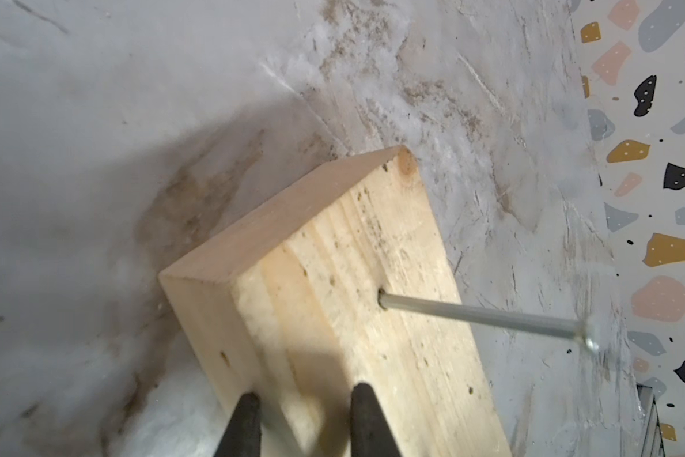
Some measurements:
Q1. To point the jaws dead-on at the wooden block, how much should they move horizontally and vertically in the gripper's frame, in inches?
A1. 0.0 inches right, 1.0 inches up

